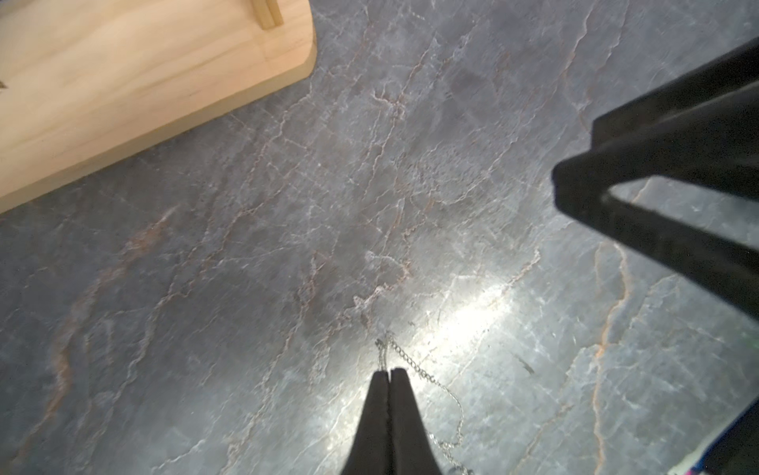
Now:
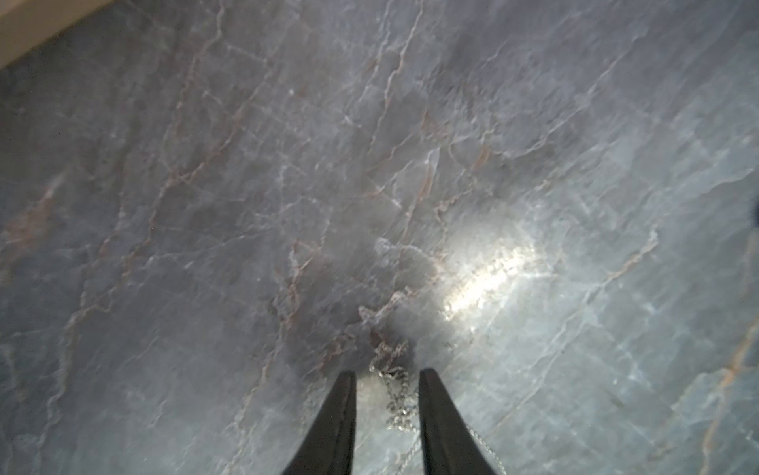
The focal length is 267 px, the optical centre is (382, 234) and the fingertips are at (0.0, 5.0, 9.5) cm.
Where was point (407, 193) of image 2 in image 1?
[385, 224]
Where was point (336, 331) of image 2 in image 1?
[338, 313]
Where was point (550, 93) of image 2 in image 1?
[467, 169]
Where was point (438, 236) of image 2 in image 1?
[404, 251]
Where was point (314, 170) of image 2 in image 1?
[330, 209]
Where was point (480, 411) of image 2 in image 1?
[436, 374]
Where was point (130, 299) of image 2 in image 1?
[202, 288]
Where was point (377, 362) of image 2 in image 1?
[365, 336]
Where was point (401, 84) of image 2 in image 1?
[382, 162]
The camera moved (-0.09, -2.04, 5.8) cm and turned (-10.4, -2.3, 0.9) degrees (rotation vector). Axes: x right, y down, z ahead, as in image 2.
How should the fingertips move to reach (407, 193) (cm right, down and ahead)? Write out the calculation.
In image 1: (385, 224)
Lens distortion: small, but non-square pixels can throw off triangulation
Depth ≈ 9.5 cm
Right of the camera ≈ 0.9 cm
Down from the camera ≈ -1.3 cm
Offset = (right, down, depth) - fingertips = (0.9, -1.3, 9.5) - (0.0, 5.0, 9.5) = (0.9, -6.3, 0.0) cm
Would the fingertips close on that exact spot? no
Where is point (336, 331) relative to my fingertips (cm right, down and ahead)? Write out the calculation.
In image 1: (338, 313)
Lens distortion: small
With the camera's turn undone = (338, 313) rotated by (10.4, 2.3, -0.9) degrees = (351, 263)
Parallax in y = 263 - 331 = -68 px
Pixels from centre = 263 - 234 = 29 px
Depth = (focal length · move down - pixels from centre · move ahead) / parallax = (267 · (-2.04) - 29 · 5.8) / (-68) = (-544.68 - 168.2) / (-68) = -712.88 / (-68) = 10.5 cm
Right of the camera ≈ -1.8 cm
Down from the camera ≈ 3.6 cm
Offset = (right, down, depth) - fingertips = (-1.8, 3.6, 10.5) - (0.0, 5.0, 9.5) = (-1.8, -1.4, 1.0) cm
Would the fingertips close on that exact spot? no
